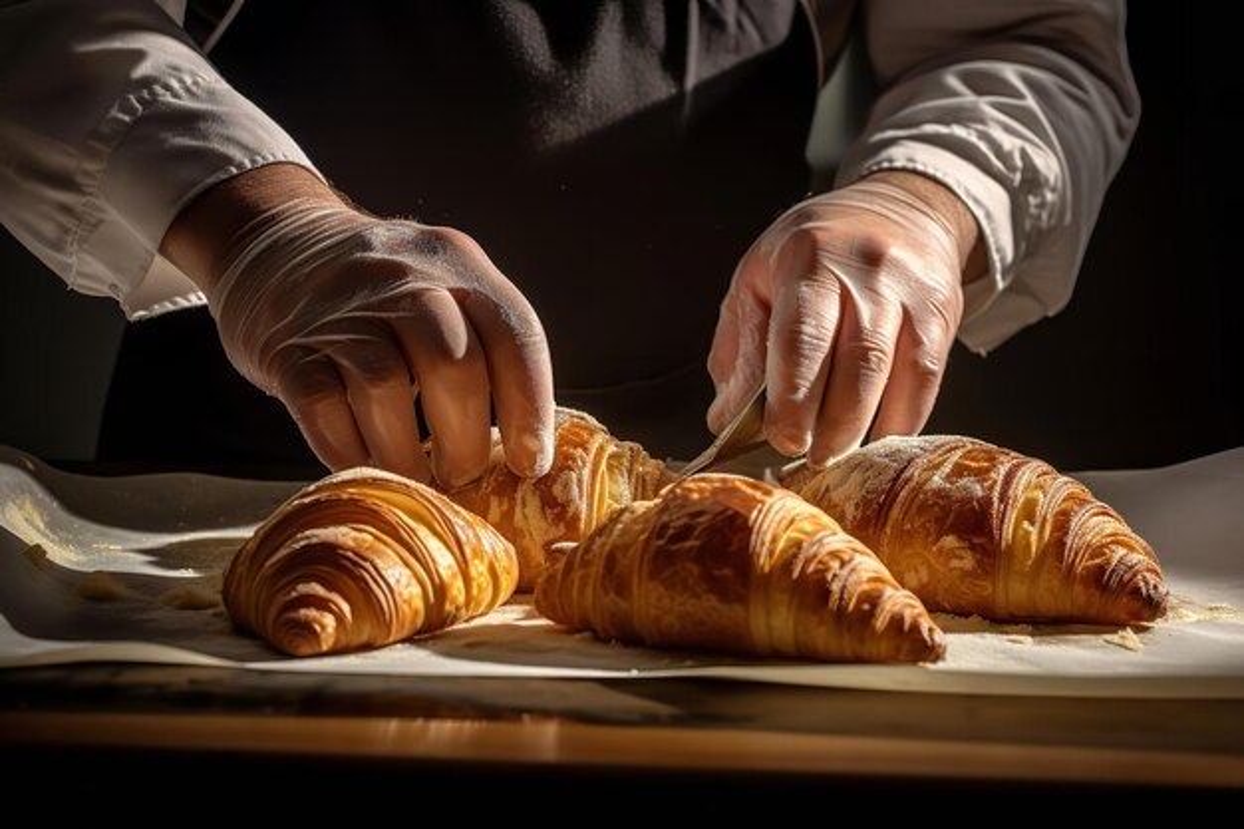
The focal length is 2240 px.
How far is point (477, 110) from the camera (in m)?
1.061
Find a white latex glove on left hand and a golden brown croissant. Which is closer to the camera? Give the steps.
White latex glove on left hand: pixel (845, 315), depth: about 87.9 cm
Golden brown croissant: pixel (734, 581), depth: about 70.4 cm
Compare the depths: 70.4 < 87.9
Closer: golden brown croissant
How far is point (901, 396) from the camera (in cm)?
90.8
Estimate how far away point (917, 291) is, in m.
0.900
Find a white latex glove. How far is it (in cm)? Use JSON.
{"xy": [388, 342], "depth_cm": 81.6}
